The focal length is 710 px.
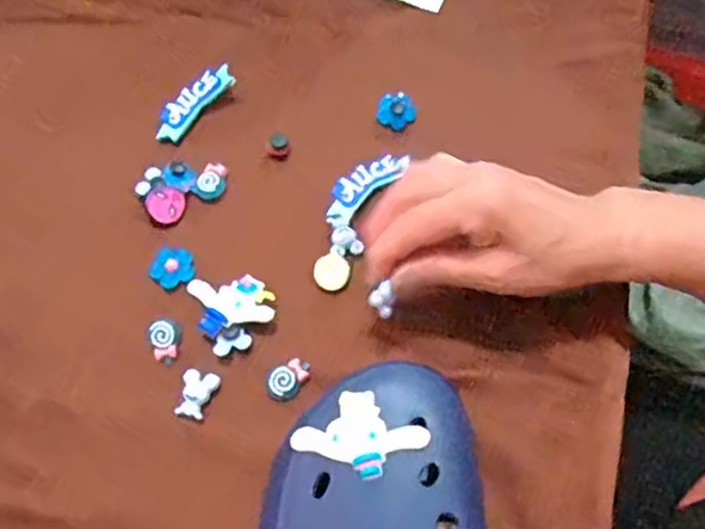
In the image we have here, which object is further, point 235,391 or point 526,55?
point 526,55

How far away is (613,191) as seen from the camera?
360mm

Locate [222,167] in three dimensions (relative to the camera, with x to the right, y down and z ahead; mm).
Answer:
(-82, -61, 460)

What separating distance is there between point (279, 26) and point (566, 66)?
0.660 ft

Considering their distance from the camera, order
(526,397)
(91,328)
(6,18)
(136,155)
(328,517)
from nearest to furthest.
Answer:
(328,517) → (526,397) → (91,328) → (136,155) → (6,18)

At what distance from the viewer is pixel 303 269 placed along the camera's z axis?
42.2 centimetres

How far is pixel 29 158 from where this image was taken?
478 mm

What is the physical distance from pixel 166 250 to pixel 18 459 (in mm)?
138

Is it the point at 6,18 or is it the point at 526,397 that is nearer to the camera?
the point at 526,397

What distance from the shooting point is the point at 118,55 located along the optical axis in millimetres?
508

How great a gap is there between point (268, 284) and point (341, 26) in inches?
7.96

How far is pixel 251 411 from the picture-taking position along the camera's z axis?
0.393 m

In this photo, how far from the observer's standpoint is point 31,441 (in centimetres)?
40.4

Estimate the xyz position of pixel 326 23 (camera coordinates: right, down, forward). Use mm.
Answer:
(-18, -170, 505)

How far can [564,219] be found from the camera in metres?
0.340

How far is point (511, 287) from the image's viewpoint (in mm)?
351

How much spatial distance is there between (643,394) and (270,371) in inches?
9.91

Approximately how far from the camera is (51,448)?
0.400 metres

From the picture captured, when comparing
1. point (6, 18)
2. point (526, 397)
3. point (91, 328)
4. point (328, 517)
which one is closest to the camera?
point (328, 517)

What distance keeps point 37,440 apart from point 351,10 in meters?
0.344

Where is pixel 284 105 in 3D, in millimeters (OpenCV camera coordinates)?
(-45, -105, 476)

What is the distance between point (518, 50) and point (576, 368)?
22.5cm

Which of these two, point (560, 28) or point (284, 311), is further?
point (560, 28)
